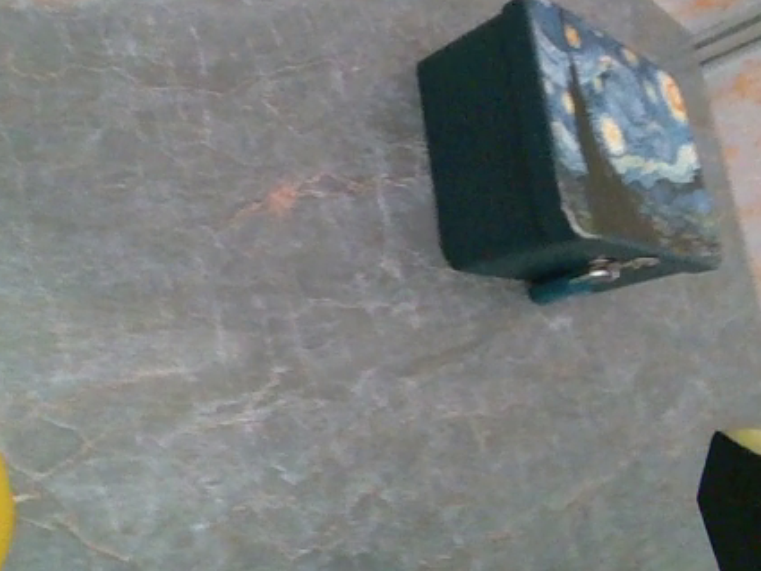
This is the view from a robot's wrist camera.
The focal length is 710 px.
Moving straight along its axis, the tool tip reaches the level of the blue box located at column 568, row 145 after 24 cm.
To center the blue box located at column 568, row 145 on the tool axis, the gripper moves 10 cm to the right and 4 cm down.
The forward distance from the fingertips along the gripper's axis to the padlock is 26 cm.
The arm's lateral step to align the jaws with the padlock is 13 cm to the right.
